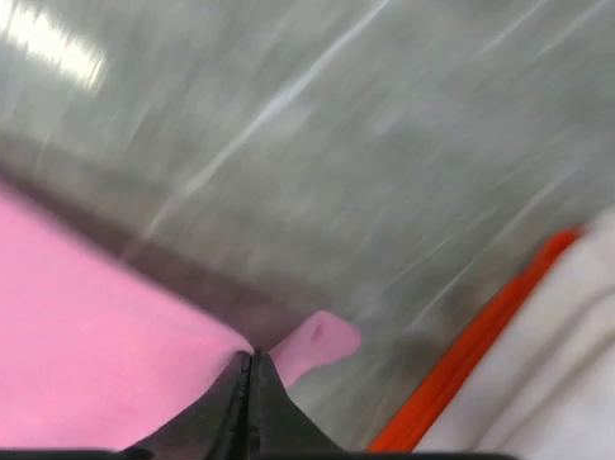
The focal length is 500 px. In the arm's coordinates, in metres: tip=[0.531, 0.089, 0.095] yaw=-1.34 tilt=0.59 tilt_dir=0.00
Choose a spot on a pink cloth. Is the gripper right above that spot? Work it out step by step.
Pink cloth: at (1, 336)
Where the gripper would land: (232, 291)
Offset right in the image: about -0.097 m
Offset up in the image: about -0.013 m
Image right, in the arm's axes = (cos(yaw), sin(yaw)) = (cos(-1.34), sin(-1.34)) = (0.229, -0.973)
Image up, in the arm's axes = (-sin(yaw), cos(yaw)) = (0.973, 0.229)
Move = offset right * image right + offset up * image up = -0.097 * (0.229, -0.973) + (-0.013) * (0.973, 0.229) = (-0.035, 0.091) m
Goal = tip + move = (0.531, 0.089) + (-0.035, 0.091) = (0.496, 0.180) m
Length of the move = sqrt((-0.035)^2 + 0.091^2) = 0.097 m
Lined up (within 0.02 m)? 0.097 >= 0.02, so no
